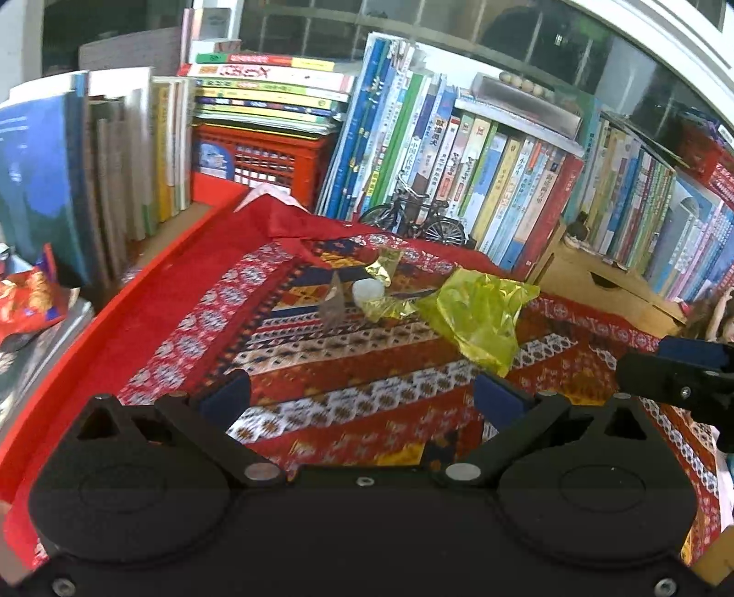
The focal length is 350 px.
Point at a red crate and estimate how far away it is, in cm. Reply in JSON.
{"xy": [261, 160], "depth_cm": 47.2}
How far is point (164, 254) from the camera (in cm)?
34.1
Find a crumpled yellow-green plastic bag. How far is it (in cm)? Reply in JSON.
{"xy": [477, 316], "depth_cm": 40.1}
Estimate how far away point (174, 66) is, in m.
0.492
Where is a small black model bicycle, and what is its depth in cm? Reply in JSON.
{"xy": [413, 220], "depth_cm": 52.0}
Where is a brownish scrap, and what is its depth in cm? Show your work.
Pixel: (332, 305)
Endpoints: (332, 275), (332, 328)
Apparent size = 328 - 275 = 53 px
Physical size: about 6.2 cm
Depth = focal length * physical size / apparent size = 350 * 6.2 / 53 = 40.9 cm
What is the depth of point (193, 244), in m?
0.380
